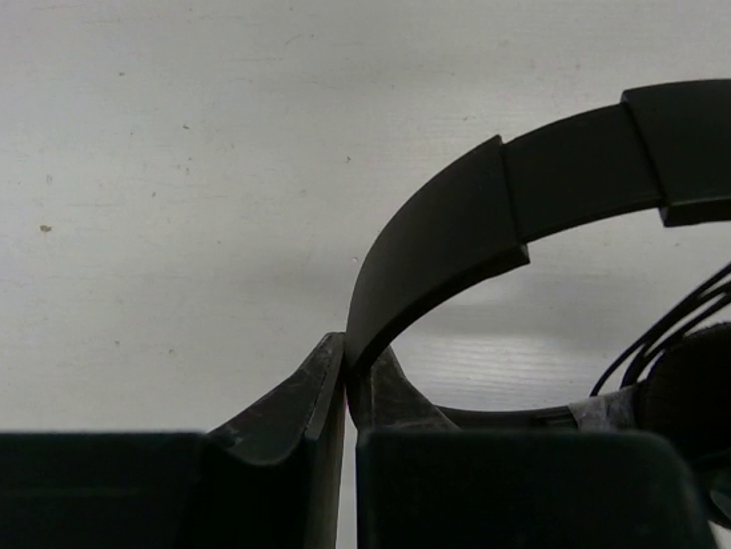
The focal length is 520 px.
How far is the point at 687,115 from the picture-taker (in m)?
0.075

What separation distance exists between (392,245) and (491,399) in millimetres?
224

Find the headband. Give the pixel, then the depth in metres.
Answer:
(506, 197), 0.081 metres

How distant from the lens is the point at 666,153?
72 millimetres

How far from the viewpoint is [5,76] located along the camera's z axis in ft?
1.012

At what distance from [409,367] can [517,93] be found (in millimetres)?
163

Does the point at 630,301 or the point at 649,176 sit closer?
the point at 649,176

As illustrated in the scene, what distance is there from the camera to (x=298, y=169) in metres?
0.298

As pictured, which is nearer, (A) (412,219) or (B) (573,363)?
(A) (412,219)

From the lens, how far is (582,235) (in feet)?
0.938

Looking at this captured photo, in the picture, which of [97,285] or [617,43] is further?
[97,285]

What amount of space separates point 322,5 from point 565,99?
141 mm

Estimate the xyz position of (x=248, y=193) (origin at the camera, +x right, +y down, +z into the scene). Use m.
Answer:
(-0.067, -0.046, 0.302)

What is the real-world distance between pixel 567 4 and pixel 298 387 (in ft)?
0.879

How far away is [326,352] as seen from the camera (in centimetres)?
12.5

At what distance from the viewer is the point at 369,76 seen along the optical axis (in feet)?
0.948

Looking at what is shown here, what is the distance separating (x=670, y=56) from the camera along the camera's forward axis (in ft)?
0.895

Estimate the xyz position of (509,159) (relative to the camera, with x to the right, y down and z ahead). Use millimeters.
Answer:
(23, -19, 85)
